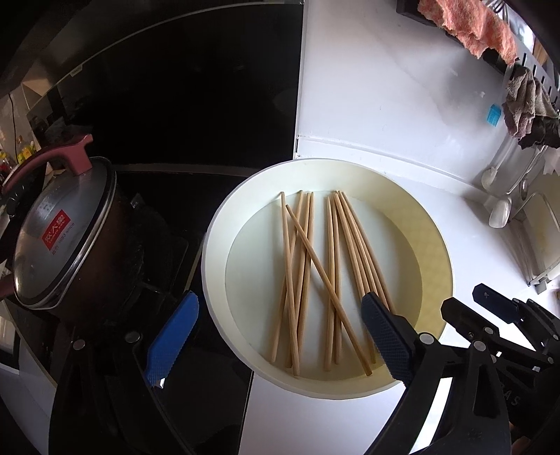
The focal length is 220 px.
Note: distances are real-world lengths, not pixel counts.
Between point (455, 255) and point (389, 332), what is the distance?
1.162 ft

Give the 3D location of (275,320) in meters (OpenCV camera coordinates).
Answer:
(-0.005, 0.092, 0.218)

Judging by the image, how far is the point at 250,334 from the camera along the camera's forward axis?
209mm

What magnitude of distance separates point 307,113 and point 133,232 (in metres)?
0.340

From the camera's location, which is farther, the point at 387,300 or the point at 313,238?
the point at 313,238

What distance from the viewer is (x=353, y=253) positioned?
26.0 centimetres

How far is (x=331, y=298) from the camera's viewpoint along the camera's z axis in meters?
0.228

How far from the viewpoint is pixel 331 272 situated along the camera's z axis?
24.7cm

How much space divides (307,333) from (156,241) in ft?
0.683

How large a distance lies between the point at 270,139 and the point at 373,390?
1.143 ft

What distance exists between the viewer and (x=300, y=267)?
0.820 feet

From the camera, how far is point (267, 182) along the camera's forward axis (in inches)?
10.98

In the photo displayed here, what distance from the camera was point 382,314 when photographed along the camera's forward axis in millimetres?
88

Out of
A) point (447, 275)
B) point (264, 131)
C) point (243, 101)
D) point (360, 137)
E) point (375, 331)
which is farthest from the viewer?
point (360, 137)

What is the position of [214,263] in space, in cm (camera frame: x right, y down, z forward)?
(-6.9, 3.1, 21.7)

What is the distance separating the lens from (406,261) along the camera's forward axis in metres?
0.262

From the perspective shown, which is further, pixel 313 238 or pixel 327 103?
pixel 327 103
